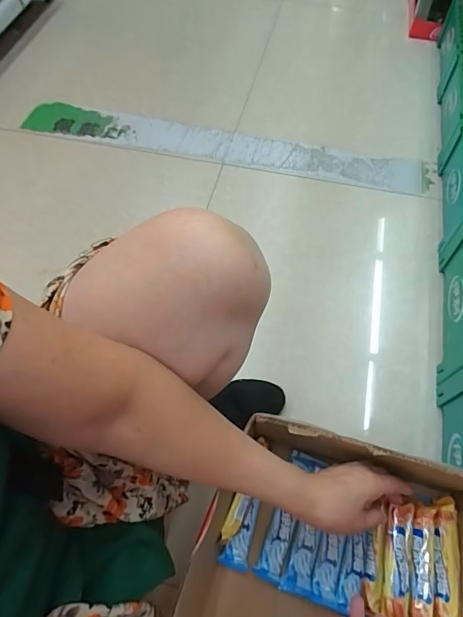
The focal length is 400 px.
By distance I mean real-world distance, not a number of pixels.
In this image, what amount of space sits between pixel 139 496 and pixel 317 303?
46.6 centimetres

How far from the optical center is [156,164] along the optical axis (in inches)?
37.95

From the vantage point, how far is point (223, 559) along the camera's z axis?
49.4cm

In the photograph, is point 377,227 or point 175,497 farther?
point 377,227

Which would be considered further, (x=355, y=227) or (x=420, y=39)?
(x=420, y=39)

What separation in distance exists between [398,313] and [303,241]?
243 mm

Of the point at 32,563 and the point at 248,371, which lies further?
the point at 248,371

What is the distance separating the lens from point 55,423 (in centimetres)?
28.6

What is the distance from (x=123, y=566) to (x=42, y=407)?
0.235 meters

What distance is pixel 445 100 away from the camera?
0.951 metres

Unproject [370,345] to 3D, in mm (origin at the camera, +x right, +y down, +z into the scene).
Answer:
(255, 66, 698)

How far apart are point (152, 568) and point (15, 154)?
3.149 ft

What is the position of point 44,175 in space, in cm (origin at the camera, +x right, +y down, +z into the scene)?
(-43.6, -32.3, 99.5)

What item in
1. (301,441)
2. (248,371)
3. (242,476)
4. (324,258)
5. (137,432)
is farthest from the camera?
(324,258)

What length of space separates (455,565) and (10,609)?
42.8cm

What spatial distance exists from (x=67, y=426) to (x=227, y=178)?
743 mm

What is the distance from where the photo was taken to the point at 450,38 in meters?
1.045

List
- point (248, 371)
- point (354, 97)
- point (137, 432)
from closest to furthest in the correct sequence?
point (137, 432), point (248, 371), point (354, 97)

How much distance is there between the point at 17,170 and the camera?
3.277 ft

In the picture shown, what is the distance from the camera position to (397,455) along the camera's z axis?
40.7 cm

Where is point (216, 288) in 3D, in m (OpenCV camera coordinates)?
(-0.009, -0.016, 0.306)

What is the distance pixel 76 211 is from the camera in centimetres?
99.1

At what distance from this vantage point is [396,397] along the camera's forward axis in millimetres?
668
